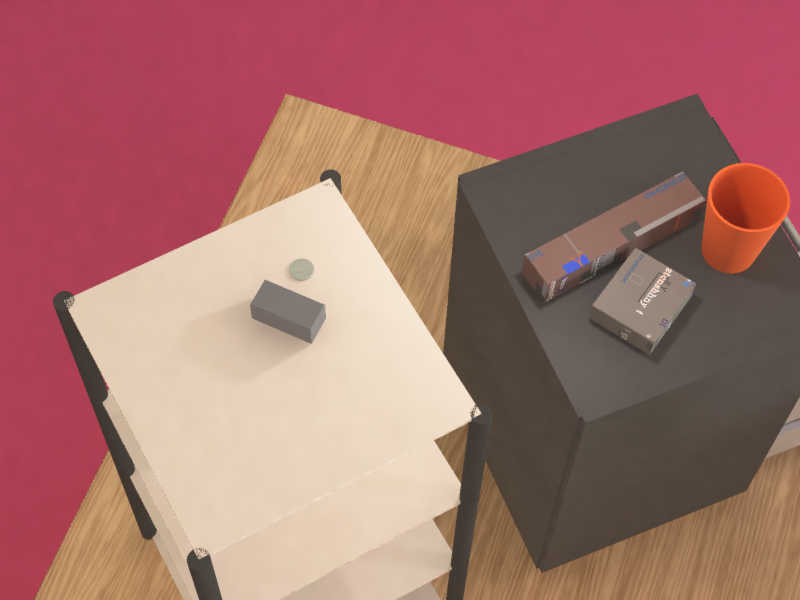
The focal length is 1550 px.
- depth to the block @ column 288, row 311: 1.4 meters
